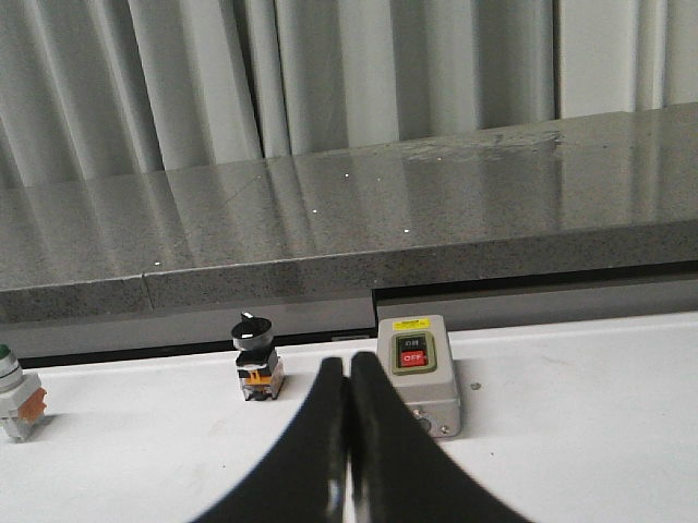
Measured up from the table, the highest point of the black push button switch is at 5 centimetres.
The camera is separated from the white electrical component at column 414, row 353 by 40 centimetres.
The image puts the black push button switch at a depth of 42 centimetres.
